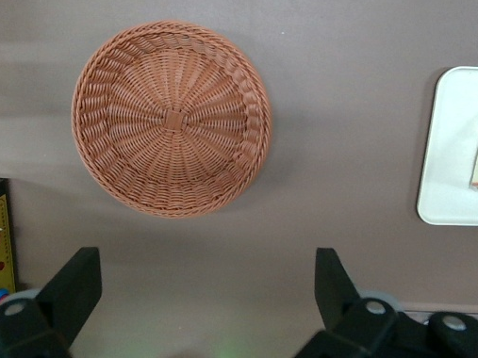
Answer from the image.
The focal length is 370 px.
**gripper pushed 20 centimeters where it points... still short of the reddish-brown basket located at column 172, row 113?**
yes

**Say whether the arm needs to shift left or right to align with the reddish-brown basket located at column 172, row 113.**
left

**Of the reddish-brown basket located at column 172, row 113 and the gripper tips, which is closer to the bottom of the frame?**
the gripper tips

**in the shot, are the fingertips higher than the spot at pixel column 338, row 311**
yes

